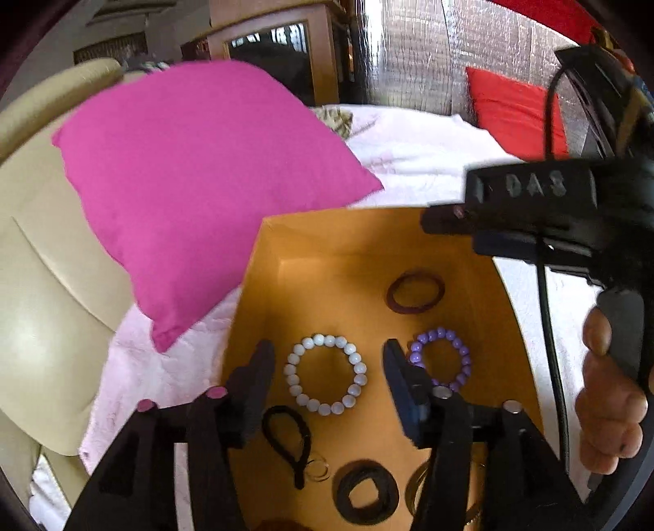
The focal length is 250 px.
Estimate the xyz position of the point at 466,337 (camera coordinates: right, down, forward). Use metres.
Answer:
(0.119, 0.048, 0.186)

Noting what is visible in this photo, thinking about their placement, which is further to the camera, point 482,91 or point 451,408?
point 482,91

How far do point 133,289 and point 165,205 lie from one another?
9.6 cm

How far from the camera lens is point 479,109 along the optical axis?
558 mm

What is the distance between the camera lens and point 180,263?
0.660 ft

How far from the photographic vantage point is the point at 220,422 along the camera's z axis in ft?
0.214

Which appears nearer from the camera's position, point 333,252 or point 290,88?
point 333,252

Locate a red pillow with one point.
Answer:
(515,110)

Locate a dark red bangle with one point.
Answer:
[416, 292]

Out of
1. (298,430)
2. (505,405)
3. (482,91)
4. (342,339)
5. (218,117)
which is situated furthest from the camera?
(482,91)

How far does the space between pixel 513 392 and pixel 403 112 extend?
0.592 metres

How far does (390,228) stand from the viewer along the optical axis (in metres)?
0.239

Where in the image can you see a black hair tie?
(286, 439)

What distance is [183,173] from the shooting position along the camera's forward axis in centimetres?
19.8

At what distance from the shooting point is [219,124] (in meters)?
0.225

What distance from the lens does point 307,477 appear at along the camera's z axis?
0.135 m

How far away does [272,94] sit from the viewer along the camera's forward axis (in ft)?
0.938

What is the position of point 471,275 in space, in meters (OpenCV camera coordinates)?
(0.133, -0.005, 0.203)

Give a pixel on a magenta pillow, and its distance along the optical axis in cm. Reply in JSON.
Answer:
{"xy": [196, 180], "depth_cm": 20.5}

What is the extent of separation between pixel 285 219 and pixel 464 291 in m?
0.184

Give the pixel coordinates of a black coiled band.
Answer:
(366, 490)

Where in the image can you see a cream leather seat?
(45,278)

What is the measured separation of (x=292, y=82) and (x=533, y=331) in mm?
850
